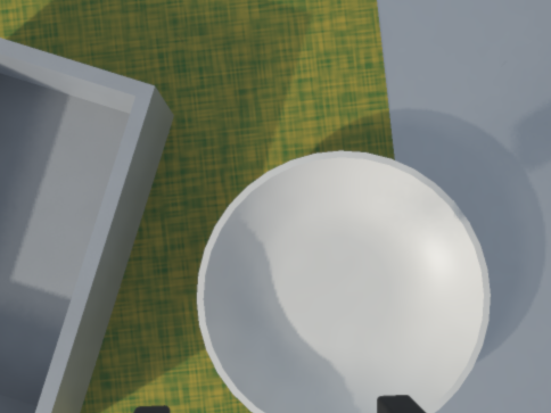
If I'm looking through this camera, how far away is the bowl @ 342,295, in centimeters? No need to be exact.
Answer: 24cm
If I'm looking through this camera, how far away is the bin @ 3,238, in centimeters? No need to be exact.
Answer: 24cm
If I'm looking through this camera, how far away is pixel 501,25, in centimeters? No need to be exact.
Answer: 26cm
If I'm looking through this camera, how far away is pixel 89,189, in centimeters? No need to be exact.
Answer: 24cm
